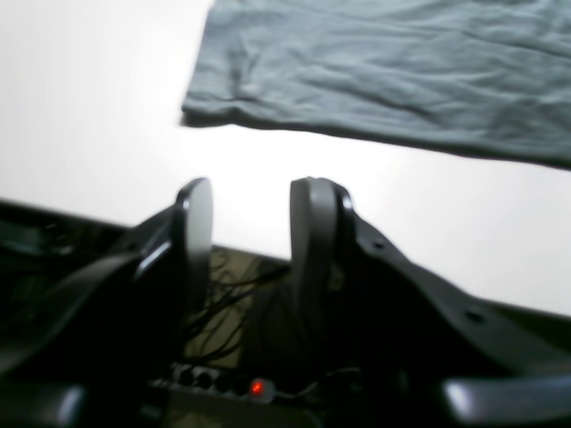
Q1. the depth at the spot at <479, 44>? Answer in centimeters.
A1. 23.8cm

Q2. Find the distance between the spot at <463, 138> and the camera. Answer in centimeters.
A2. 20.6cm

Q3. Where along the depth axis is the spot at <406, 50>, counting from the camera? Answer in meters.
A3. 0.232m

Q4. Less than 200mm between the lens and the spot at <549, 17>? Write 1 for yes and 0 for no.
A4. 0

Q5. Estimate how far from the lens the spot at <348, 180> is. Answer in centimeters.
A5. 18.9cm

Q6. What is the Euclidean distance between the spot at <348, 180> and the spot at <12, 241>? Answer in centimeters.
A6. 18.6cm

